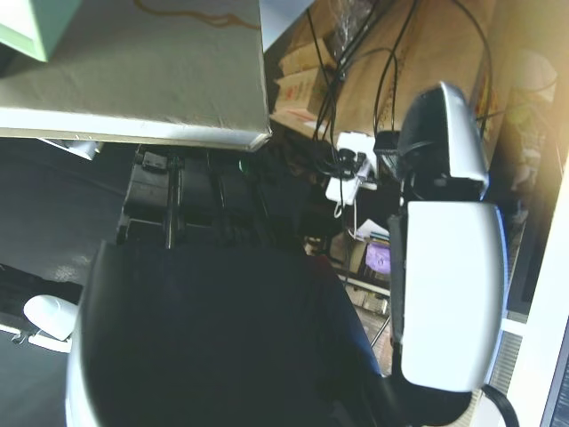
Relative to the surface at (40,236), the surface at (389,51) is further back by 0.12 m.
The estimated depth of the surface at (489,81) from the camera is 0.46 m.
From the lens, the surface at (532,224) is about 0.62 m away.
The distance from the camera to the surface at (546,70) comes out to 0.69 m.
